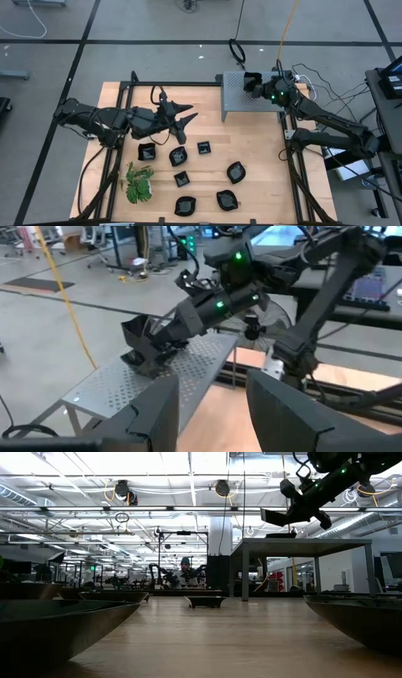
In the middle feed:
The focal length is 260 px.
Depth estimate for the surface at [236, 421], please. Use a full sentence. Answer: The z-distance from the camera to the surface at [236, 421] is 23.5in.
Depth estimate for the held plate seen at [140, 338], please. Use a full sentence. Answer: The z-distance from the camera to the held plate seen at [140, 338] is 18.6in.
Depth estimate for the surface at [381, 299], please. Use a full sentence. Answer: The z-distance from the camera to the surface at [381, 299] is 34.7in.
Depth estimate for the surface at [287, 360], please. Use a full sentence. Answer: The z-distance from the camera to the surface at [287, 360] is 24.1in.
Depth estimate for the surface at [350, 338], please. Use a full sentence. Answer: The z-distance from the camera to the surface at [350, 338] is 94.8in.
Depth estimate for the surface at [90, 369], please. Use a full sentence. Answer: The z-distance from the camera to the surface at [90, 369] is 83.1in.
